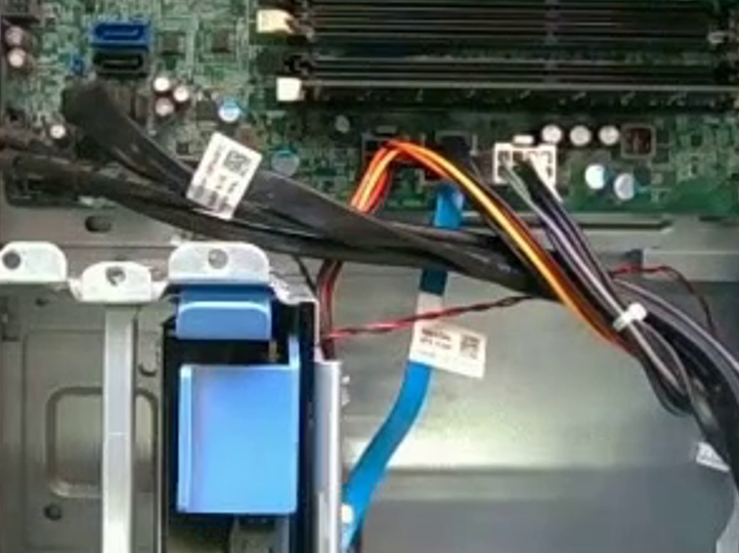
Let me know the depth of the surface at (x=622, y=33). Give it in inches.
Depth: 12.5 in.
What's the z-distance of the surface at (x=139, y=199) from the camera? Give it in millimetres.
Depth: 255 mm.
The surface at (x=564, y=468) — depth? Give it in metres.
Maybe 0.344 m.
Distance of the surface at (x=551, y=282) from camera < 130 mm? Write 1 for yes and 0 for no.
0
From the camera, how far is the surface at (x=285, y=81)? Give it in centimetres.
Approximately 29.1 cm.
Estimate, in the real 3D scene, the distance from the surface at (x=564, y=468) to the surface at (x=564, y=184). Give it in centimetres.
About 9.7 cm.
